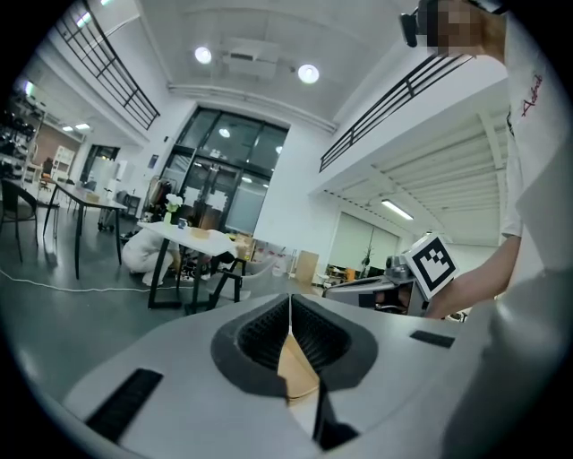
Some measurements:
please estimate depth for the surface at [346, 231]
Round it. 443 cm from the camera.
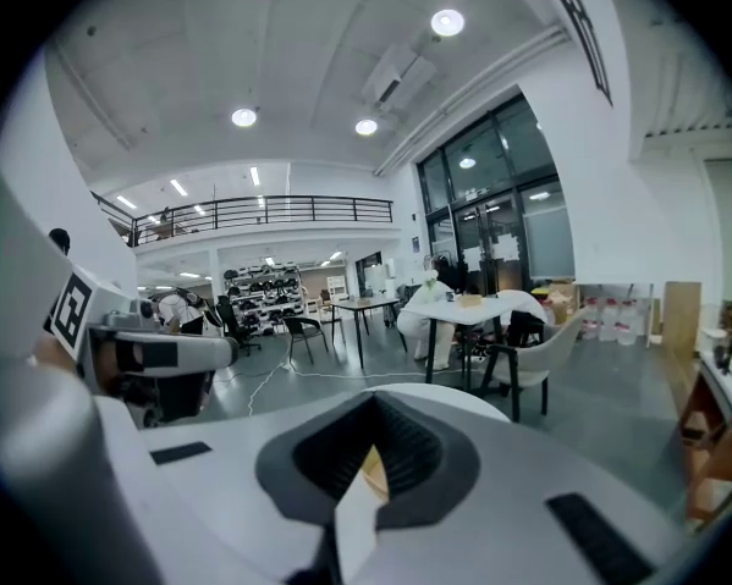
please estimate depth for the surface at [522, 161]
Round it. 246 cm from the camera.
